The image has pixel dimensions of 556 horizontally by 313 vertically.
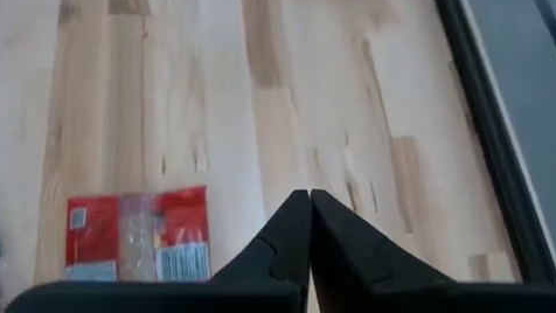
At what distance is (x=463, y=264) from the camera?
345mm

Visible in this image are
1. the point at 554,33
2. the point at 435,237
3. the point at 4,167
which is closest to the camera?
the point at 4,167

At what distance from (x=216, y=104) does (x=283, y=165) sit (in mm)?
83

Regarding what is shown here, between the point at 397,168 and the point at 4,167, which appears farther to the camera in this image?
the point at 397,168

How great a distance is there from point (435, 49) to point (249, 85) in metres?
0.220

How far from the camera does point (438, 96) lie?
405mm

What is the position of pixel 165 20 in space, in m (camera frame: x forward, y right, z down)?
(0.368, -0.111, -0.134)

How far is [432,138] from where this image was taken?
0.384 meters

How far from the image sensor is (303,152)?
351 mm

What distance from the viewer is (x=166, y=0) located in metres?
0.376

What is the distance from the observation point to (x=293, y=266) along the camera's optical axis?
6.4 cm

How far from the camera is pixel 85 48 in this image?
34.3 centimetres

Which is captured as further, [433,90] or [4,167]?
[433,90]

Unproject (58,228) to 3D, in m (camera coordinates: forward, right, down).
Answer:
(0.290, -0.168, 0.055)

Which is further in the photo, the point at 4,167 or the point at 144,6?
the point at 144,6

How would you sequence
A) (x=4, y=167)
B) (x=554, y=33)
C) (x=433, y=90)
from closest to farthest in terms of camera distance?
(x=4, y=167) < (x=433, y=90) < (x=554, y=33)

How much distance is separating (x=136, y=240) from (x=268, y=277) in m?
0.254

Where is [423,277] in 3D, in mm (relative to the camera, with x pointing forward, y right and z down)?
(61, 23, 19)

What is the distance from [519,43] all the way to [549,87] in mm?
236

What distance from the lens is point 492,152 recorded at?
38.3 cm

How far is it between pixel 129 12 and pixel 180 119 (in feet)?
0.412

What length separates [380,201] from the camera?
349 millimetres

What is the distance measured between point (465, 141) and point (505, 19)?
5.729ft
